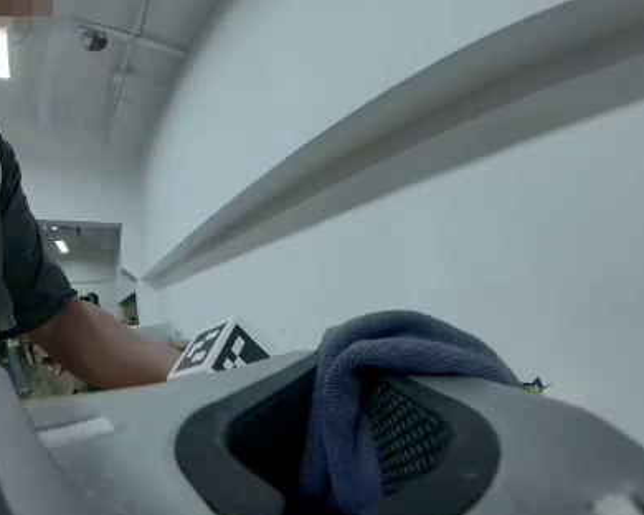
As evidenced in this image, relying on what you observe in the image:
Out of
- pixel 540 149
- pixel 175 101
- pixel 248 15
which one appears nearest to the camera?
pixel 540 149

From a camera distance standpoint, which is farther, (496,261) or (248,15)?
(248,15)

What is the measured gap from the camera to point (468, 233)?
1.554 feet

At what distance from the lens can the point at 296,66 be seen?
0.595 m

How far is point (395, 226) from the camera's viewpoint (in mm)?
593

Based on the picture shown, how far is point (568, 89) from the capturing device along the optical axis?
11.24 inches

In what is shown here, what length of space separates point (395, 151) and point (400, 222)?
185 millimetres

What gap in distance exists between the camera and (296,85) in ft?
1.951

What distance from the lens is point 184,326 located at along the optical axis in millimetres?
1780

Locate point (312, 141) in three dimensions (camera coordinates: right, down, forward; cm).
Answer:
(-2.6, -28.3, 56.9)

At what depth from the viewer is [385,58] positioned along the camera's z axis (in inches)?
16.02

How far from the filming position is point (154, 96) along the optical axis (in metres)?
1.776

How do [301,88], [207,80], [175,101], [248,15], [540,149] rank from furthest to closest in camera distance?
[175,101] → [207,80] → [248,15] → [301,88] → [540,149]

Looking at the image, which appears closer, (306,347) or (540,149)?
(540,149)

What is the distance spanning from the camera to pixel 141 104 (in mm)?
1816

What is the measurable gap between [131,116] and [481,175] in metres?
2.890

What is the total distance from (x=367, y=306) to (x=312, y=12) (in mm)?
882

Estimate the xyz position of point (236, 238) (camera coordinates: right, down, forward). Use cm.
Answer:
(-39.3, -8.3, 113.2)

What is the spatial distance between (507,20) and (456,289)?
537 mm

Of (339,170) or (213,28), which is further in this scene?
(213,28)

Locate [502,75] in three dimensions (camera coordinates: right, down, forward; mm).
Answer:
(378, -384, 363)

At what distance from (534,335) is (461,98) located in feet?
1.783

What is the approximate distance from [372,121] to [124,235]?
2833mm
